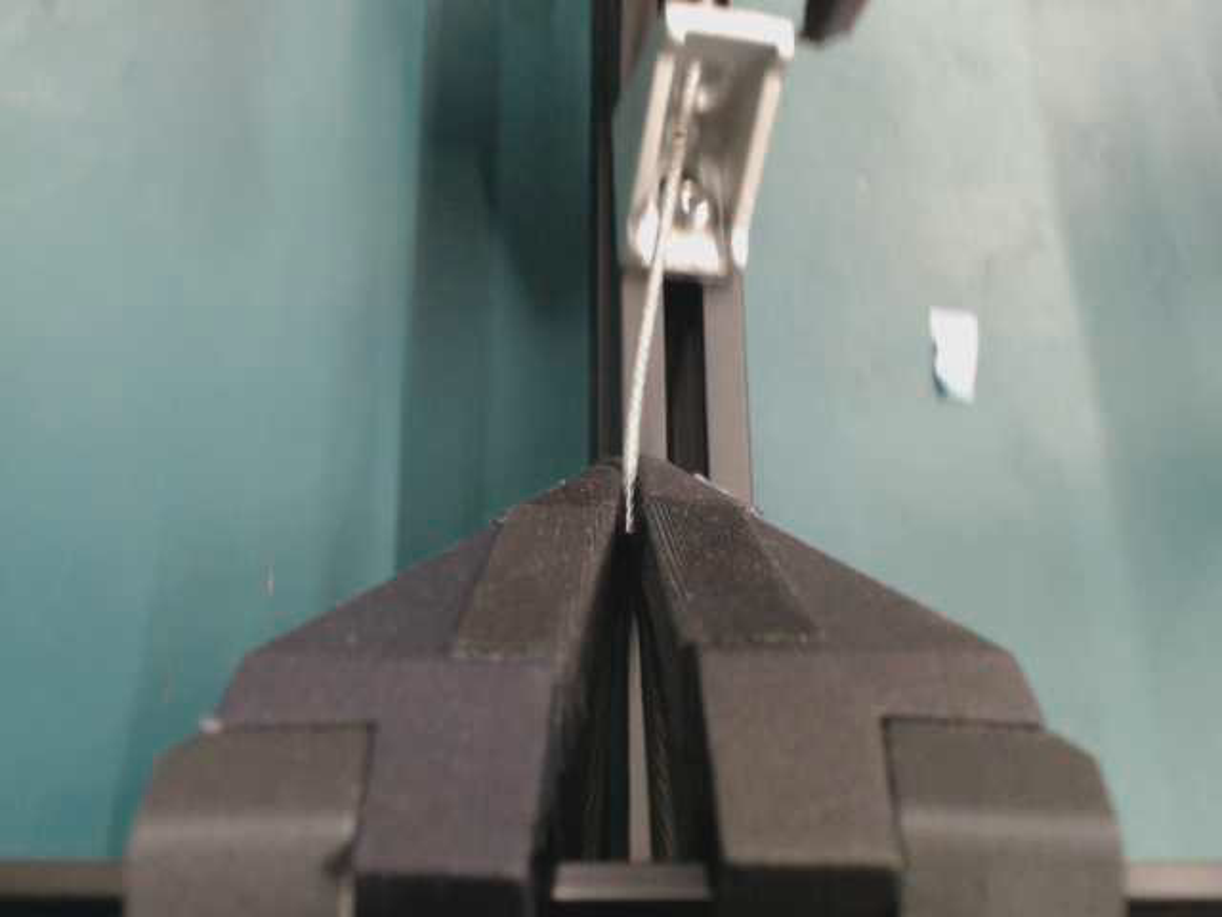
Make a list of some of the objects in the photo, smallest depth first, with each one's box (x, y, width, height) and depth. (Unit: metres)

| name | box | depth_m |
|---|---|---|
| silver metal bracket | [613, 4, 181, 279] | 0.171 |
| white paper scrap | [930, 308, 50, 95] | 0.238 |

